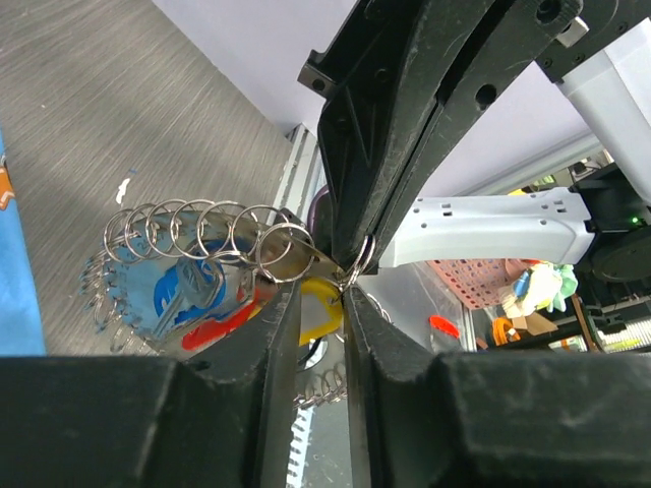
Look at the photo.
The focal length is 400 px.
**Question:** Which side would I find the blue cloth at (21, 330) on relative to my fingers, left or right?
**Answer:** Left

